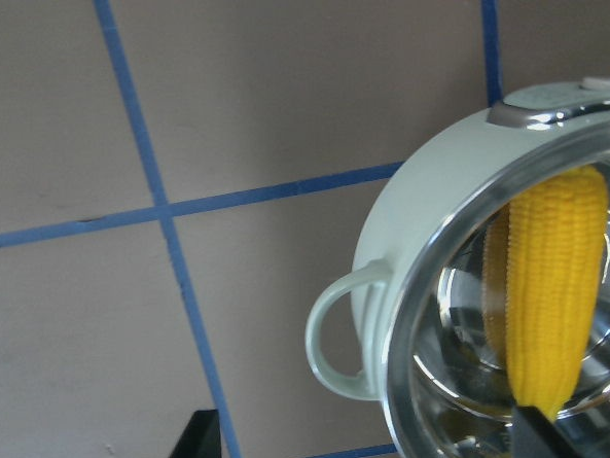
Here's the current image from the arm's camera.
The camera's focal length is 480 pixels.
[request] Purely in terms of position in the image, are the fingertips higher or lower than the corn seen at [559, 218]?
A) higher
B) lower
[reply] B) lower
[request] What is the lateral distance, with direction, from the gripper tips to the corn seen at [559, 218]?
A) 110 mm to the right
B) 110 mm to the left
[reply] A) 110 mm to the right
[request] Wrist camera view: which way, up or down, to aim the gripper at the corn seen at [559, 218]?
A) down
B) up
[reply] B) up
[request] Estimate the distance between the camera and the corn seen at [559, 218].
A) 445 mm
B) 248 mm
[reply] B) 248 mm
